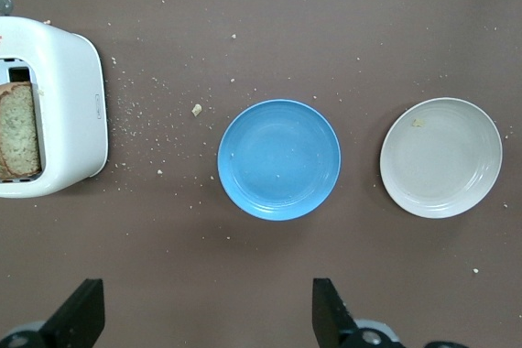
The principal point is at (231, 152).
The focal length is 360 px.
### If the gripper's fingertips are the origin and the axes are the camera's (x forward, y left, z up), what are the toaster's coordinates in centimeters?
(24.9, 26.2, 18.3)

